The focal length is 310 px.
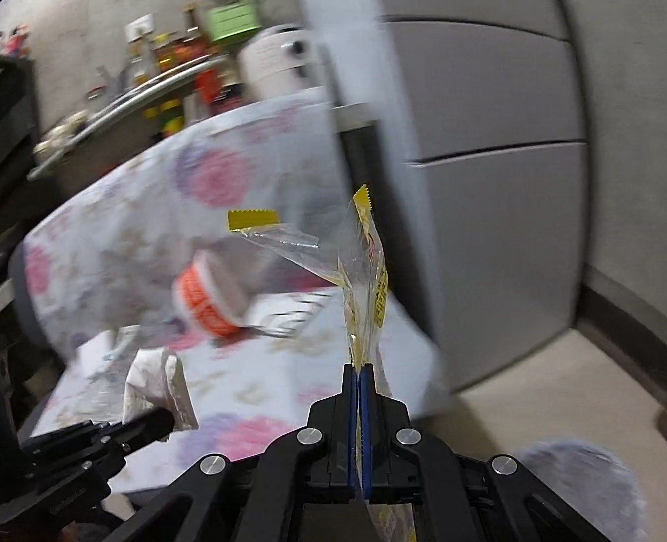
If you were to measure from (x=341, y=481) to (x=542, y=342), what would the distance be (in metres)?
0.97

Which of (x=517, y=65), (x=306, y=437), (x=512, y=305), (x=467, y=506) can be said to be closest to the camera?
(x=467, y=506)

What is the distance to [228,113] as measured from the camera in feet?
1.63

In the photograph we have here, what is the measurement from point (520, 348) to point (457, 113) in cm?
65.7

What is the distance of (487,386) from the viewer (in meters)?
0.74

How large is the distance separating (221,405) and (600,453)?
0.52 metres

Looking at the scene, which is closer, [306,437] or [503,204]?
[306,437]

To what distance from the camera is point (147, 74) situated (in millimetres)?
682

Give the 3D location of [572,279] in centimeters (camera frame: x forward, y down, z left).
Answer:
(69.9, 0.9, -68.6)

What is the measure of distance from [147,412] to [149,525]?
138mm

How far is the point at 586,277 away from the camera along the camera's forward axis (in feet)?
2.46

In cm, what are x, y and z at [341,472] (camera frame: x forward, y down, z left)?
(6.6, 5.0, -0.1)

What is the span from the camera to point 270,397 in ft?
1.03

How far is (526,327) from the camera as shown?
719 millimetres

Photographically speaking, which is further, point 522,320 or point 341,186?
point 522,320

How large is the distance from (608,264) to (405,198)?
0.68 m

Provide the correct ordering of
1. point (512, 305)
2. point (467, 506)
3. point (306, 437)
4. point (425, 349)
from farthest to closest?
point (512, 305) → point (425, 349) → point (306, 437) → point (467, 506)

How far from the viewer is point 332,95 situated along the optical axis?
77.1 cm

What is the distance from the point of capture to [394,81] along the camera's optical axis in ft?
1.46

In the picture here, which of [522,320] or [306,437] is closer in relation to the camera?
[306,437]

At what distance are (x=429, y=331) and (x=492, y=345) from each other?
194 millimetres

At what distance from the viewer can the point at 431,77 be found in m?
0.43

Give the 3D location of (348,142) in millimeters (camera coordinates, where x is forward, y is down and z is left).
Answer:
(608, -269, -27)
